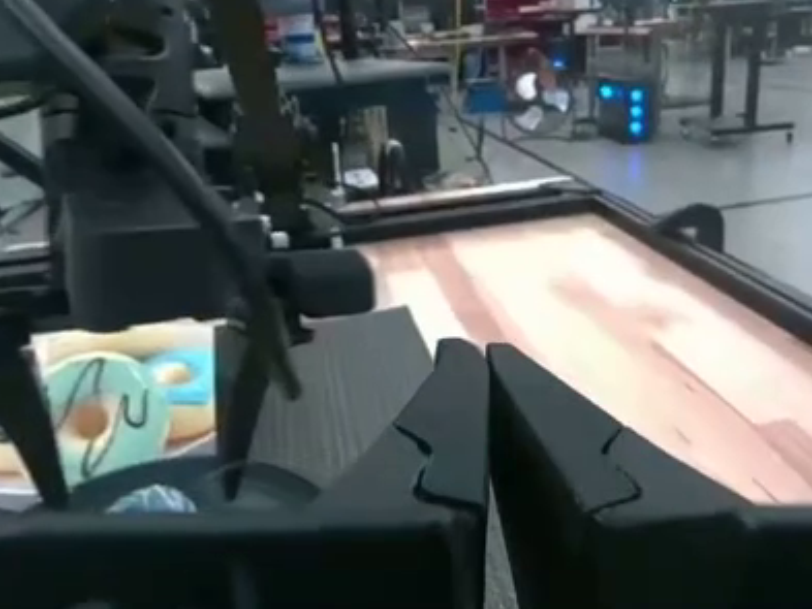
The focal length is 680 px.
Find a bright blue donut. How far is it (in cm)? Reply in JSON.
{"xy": [195, 393], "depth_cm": 41.9}
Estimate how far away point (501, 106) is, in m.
3.984
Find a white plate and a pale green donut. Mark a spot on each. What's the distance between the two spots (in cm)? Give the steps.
White plate: pixel (7, 494), depth ≈ 35.3 cm
Pale green donut: pixel (94, 378), depth ≈ 38.1 cm
Gap across the image ≈ 6.5 cm
Depth gap = 38.1 - 35.3 = 2.8 cm
Total distance = sqrt(gap across the image^2 + depth gap^2) = sqrt(6.5^2 + 2.8^2) = 7.1 cm
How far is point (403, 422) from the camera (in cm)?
7.7
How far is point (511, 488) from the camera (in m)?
0.085
